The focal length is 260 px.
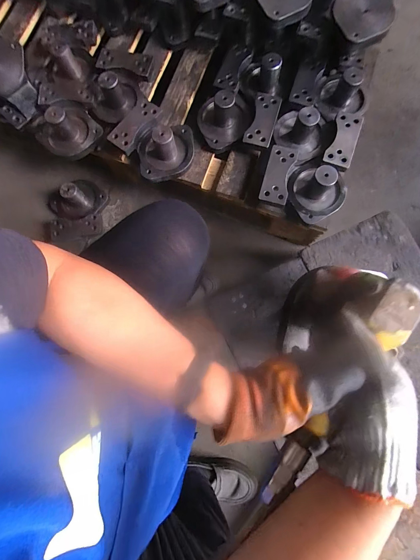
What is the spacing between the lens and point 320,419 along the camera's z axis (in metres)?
0.238

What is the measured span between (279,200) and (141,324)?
481 millimetres

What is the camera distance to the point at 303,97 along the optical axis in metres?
0.644

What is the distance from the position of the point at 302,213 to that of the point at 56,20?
96.0cm

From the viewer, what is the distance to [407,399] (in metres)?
0.219

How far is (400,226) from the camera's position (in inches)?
18.00

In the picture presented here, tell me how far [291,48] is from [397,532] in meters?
1.140

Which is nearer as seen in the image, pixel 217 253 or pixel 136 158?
pixel 136 158

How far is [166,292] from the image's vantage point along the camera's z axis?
302 mm

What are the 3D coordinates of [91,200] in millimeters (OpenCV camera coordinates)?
(-365, -248, 802)

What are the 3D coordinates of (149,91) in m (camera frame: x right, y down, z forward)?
(-0.168, -0.525, 0.720)

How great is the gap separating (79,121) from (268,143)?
0.504 m

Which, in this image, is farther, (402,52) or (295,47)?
(402,52)

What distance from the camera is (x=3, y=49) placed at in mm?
719

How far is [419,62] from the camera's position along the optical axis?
841mm

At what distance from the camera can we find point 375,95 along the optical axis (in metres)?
0.855

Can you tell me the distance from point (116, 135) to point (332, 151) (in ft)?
1.725

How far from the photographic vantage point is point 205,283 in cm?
69.1

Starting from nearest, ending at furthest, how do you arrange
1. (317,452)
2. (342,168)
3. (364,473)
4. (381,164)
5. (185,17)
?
(364,473) < (317,452) < (342,168) < (185,17) < (381,164)

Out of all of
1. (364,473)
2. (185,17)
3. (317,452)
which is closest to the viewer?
(364,473)

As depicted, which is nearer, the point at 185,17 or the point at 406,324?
the point at 406,324

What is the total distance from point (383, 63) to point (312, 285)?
106.4 centimetres

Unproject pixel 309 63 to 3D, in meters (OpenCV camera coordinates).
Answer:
(0.256, -0.558, 0.666)
